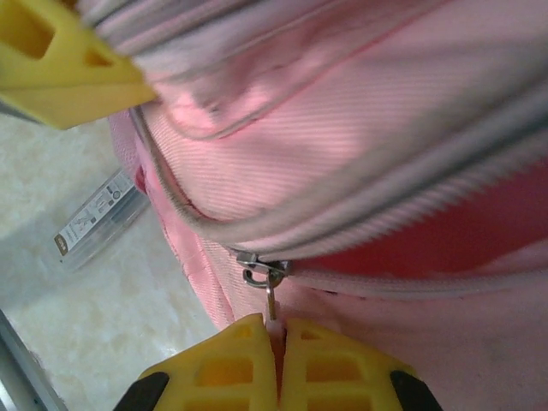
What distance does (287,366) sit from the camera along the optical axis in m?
0.07

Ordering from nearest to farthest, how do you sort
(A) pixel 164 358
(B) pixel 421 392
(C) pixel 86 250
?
(B) pixel 421 392, (A) pixel 164 358, (C) pixel 86 250

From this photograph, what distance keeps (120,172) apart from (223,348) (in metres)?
0.27

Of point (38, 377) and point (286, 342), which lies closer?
point (286, 342)

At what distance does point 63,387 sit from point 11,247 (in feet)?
0.52

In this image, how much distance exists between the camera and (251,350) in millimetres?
72

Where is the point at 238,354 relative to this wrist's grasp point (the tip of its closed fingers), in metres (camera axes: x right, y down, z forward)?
(-0.008, -0.005, -0.022)

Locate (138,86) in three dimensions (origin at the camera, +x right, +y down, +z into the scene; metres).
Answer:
(-0.035, -0.032, 0.087)

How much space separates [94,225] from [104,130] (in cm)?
11.7

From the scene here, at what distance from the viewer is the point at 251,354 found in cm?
7.1

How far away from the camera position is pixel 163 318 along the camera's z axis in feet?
0.87

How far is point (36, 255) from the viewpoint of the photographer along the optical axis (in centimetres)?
32.7

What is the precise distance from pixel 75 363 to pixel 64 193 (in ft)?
0.54

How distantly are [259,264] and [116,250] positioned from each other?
0.26 meters

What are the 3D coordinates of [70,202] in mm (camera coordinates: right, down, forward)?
(-205, -7, 336)

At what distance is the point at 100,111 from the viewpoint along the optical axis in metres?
0.09

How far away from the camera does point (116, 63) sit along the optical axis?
81 mm

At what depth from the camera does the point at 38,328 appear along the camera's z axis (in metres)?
0.30

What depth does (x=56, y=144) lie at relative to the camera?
1.217 ft

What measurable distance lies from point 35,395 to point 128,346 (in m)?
0.10

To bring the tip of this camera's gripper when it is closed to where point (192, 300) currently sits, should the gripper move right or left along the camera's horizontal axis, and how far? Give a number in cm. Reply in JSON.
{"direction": "left", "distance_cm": 6.5}

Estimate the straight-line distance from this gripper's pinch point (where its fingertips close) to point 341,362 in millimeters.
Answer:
26

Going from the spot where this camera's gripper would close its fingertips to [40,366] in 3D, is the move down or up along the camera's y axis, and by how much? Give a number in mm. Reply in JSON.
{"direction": "down", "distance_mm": 99}

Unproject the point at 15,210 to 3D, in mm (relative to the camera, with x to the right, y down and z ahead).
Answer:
(-276, 1, 356)

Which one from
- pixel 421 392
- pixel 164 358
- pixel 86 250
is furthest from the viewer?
pixel 86 250

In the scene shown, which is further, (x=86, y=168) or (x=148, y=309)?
(x=86, y=168)

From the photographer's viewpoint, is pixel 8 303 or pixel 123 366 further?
pixel 8 303
